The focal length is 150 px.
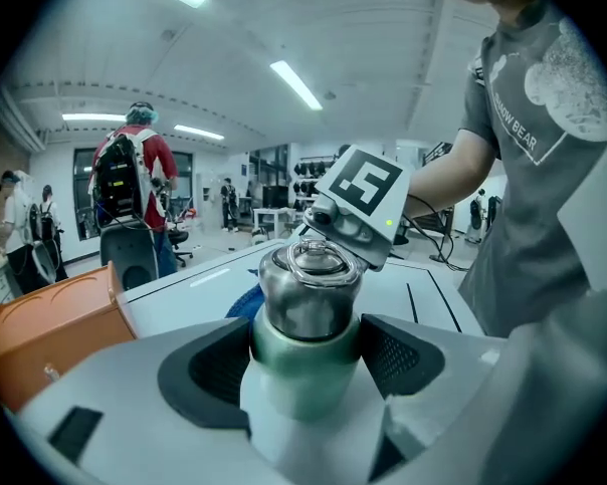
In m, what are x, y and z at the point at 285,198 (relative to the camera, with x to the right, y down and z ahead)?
(-0.390, -0.975, 3.265)

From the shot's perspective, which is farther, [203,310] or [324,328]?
[203,310]

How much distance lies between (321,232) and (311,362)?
127mm

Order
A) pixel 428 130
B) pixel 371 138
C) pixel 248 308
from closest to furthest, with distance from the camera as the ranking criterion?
pixel 248 308 → pixel 428 130 → pixel 371 138

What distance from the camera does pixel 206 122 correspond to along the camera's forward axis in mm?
2629

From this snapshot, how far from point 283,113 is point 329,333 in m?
3.85

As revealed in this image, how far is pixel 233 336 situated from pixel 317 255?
59 millimetres

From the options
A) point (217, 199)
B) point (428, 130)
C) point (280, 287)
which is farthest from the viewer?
point (217, 199)

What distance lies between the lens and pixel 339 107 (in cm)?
235.6

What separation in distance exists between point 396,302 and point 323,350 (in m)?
0.24

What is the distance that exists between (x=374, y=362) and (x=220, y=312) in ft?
0.75

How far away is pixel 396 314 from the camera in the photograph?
21.0 cm

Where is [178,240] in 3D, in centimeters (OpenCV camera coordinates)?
(-198.3, -2.7, 203.2)

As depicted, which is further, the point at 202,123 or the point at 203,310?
the point at 202,123

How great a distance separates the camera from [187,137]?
3212mm

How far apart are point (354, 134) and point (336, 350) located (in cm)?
463.5

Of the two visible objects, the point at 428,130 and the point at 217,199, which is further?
the point at 217,199

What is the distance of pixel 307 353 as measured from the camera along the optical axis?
64 mm

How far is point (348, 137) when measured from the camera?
3598 millimetres

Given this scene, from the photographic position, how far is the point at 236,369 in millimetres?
65

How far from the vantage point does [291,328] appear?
0.07m

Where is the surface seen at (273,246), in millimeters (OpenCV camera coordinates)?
(-107, 15, 541)

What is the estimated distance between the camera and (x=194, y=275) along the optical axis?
0.31 metres
